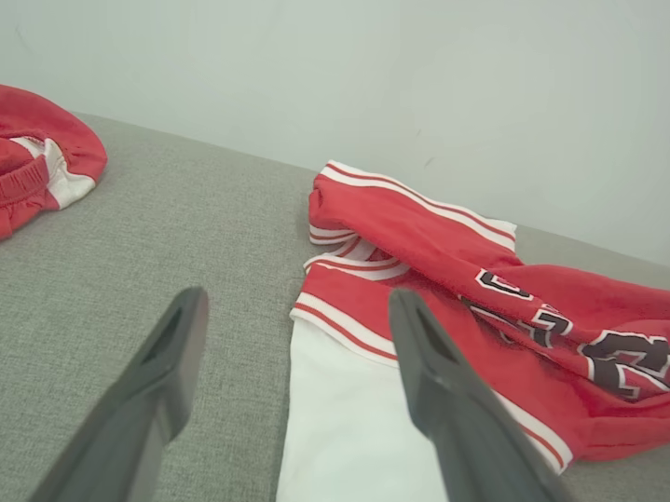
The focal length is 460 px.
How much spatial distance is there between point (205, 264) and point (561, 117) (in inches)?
24.72

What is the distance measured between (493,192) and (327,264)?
53.7 centimetres

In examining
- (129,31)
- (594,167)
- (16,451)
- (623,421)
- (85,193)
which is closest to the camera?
(16,451)

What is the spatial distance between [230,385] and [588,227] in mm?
756

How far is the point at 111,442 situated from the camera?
6.3 cm

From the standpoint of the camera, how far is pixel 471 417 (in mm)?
75

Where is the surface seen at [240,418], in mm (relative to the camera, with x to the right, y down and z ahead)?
(-44, 79, 202)

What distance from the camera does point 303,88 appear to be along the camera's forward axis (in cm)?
65.4

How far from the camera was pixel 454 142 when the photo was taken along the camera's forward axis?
0.71m

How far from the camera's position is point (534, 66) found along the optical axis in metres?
0.67

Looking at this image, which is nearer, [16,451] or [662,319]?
[16,451]

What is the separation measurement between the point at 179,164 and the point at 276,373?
0.25 m

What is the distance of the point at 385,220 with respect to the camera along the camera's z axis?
0.31 m

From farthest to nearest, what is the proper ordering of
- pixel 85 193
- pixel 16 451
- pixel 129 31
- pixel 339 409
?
pixel 129 31 > pixel 85 193 > pixel 339 409 > pixel 16 451

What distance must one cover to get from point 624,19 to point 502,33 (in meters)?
0.16

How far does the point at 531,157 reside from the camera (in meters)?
0.73

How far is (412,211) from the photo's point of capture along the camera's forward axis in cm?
33.7

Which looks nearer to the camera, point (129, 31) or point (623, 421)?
point (623, 421)

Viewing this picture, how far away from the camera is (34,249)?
0.806ft

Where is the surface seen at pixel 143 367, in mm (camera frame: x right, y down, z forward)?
(-35, 21, 78)

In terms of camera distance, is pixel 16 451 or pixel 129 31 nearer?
pixel 16 451

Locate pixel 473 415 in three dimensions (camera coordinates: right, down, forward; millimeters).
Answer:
(23, 27, 75)

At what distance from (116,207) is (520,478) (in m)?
0.31
